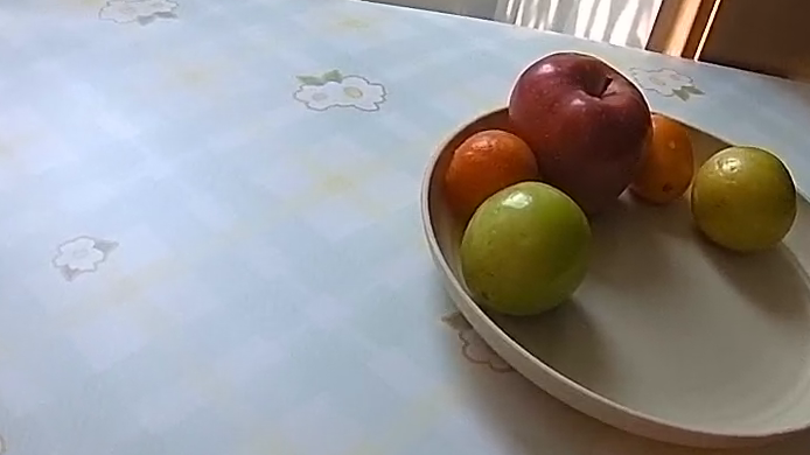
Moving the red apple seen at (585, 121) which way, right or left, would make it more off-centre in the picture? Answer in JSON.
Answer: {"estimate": "right"}
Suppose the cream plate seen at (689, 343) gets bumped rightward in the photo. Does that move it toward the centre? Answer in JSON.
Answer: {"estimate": "no"}
